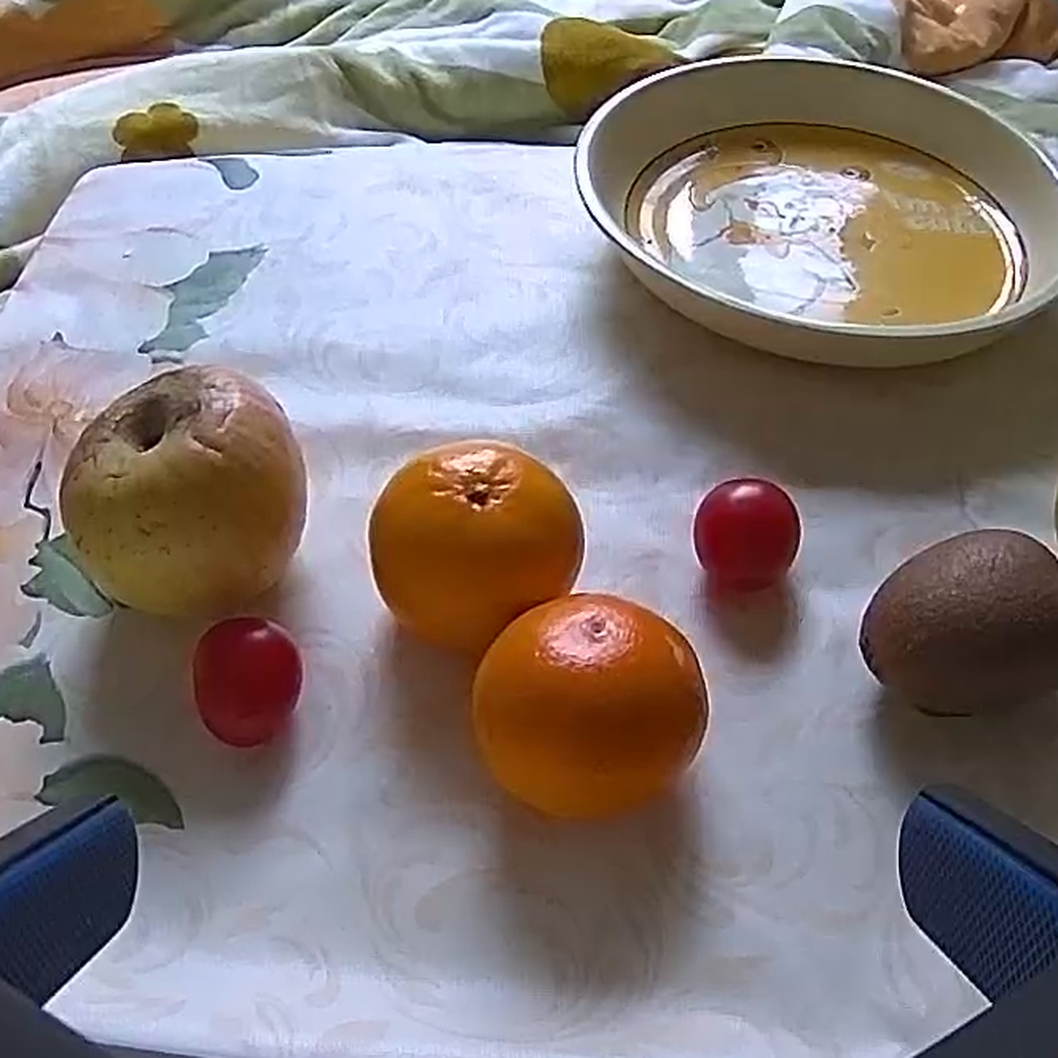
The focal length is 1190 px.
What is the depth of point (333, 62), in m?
0.860
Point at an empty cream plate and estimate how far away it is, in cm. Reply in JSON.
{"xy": [834, 235], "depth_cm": 44.7}
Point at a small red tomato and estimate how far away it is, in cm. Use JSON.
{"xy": [249, 681], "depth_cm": 30.3}
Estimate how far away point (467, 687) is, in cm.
32.3
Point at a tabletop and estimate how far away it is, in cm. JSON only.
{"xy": [456, 948], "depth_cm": 27.3}
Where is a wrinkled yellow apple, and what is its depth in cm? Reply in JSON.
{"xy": [185, 489], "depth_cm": 30.2}
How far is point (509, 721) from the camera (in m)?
0.274
